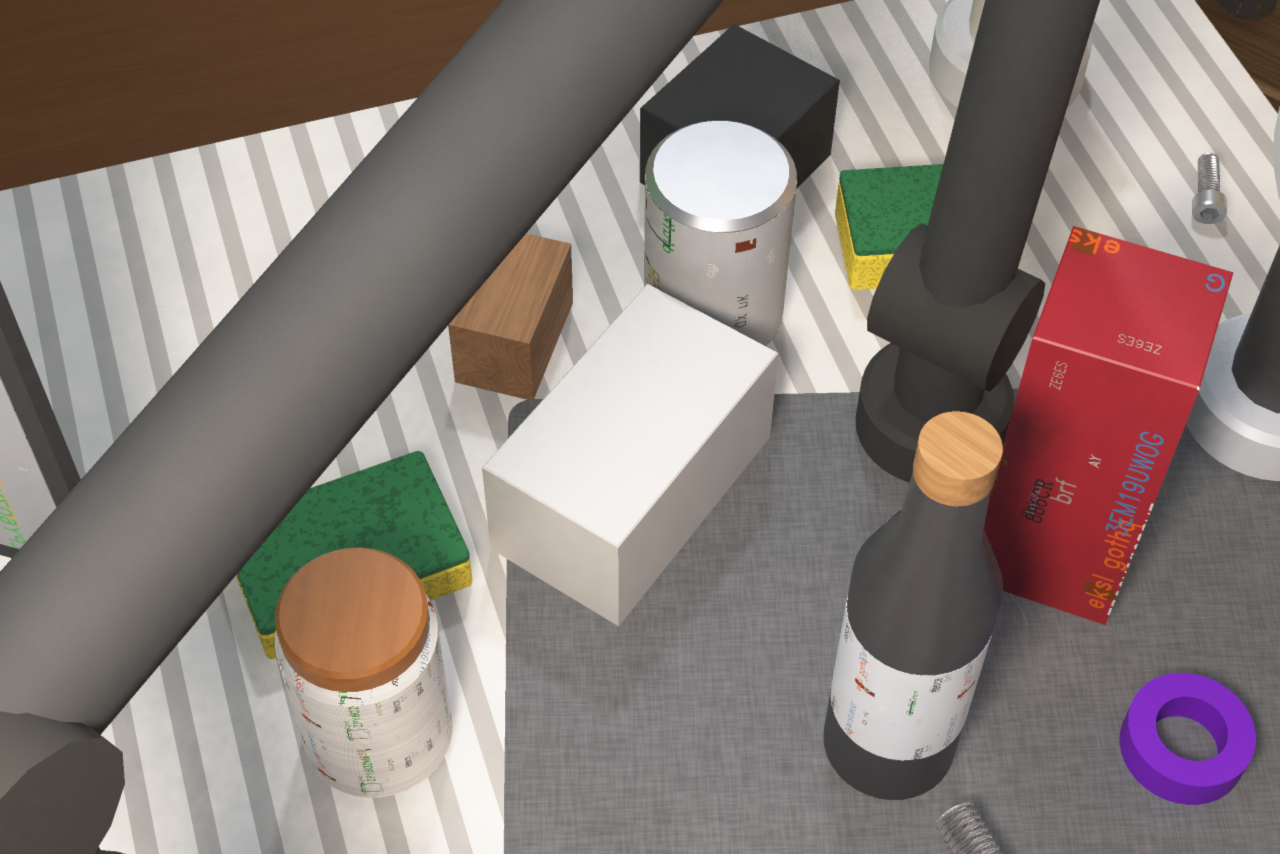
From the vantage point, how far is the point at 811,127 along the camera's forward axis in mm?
1046

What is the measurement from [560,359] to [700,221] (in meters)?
0.129

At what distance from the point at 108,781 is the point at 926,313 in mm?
503

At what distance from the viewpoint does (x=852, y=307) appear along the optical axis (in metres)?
1.026

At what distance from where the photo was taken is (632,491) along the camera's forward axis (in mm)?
870

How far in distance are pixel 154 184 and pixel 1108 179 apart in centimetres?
53.5

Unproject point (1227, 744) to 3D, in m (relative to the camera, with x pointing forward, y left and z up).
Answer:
(0.854, -0.261, -0.141)

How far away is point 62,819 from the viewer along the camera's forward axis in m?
0.459

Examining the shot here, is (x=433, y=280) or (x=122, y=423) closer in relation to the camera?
(x=433, y=280)

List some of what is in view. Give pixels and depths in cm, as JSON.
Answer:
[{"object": "bottle", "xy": [918, 619], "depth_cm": 74.0}, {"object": "bolt", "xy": [1209, 192], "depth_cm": 105.2}]

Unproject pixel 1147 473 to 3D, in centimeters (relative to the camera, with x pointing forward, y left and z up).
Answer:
(81.3, -21.5, -2.0)

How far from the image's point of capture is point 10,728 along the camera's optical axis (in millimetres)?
444

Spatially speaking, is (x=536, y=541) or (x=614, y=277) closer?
(x=536, y=541)

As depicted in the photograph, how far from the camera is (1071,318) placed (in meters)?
0.781

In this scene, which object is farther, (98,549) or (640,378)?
(640,378)

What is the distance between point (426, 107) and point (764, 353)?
0.443 metres

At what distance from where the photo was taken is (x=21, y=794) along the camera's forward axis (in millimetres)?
437

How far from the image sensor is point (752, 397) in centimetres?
91.7
